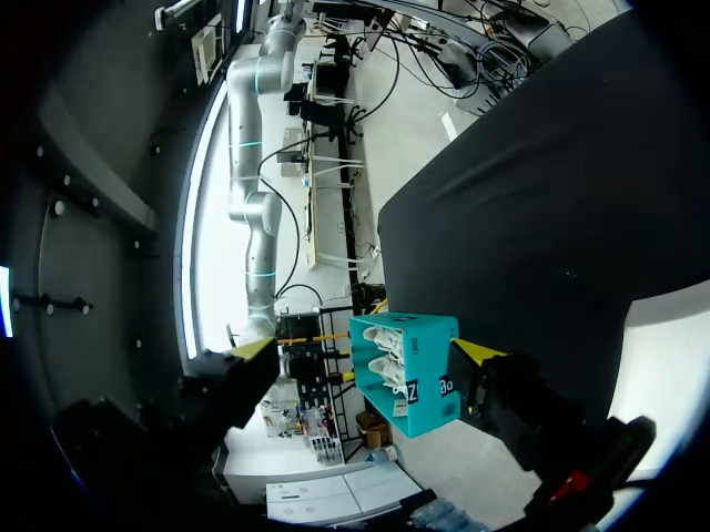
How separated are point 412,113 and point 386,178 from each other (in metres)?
0.804

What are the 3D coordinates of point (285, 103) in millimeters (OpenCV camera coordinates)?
(-1428, -3004, 3571)

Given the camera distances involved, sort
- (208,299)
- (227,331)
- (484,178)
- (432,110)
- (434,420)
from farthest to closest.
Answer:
(208,299) → (227,331) → (432,110) → (434,420) → (484,178)

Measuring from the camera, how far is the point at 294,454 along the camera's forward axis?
2.623 meters

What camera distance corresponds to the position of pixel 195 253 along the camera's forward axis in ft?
9.062

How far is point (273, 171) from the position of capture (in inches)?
131.07

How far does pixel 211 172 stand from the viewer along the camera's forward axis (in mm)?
2981

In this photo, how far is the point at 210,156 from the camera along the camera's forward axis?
3.002m

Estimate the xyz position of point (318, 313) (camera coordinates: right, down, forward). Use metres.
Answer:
(-0.511, 0.649, 2.805)

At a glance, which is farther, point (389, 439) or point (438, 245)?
point (389, 439)

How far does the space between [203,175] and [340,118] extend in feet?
7.590

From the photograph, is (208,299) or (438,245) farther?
(208,299)

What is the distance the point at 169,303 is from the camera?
2.334m

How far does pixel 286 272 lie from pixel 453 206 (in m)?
2.953

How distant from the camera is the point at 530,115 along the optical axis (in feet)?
0.877

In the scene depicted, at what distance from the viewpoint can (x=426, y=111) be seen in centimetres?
161.1

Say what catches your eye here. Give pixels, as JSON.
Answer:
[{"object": "shoebox", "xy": [405, 371]}]

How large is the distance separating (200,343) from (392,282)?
10.300ft
